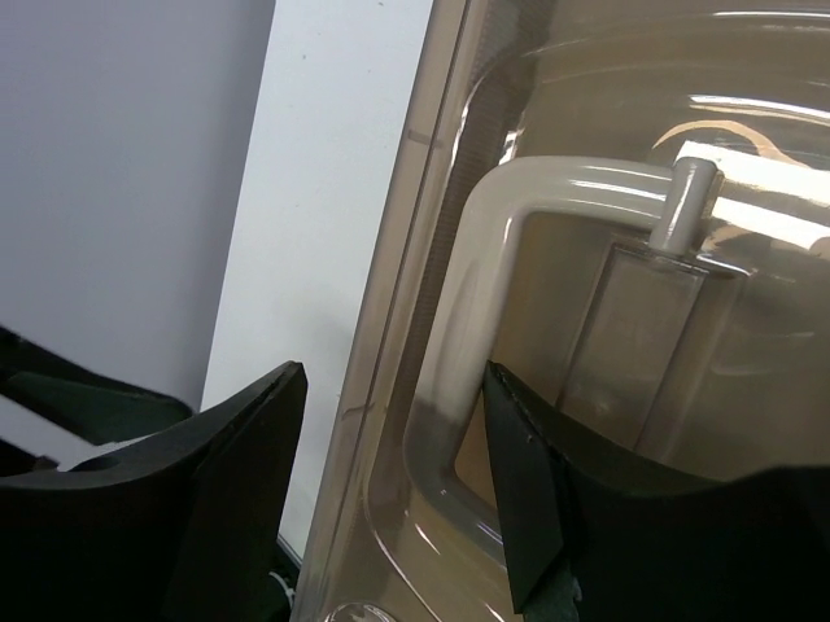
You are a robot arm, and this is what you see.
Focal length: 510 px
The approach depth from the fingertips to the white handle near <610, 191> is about 18 mm.
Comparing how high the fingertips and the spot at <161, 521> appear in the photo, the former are higher.
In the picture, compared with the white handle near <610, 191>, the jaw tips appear lower.
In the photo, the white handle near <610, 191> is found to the right of the gripper.
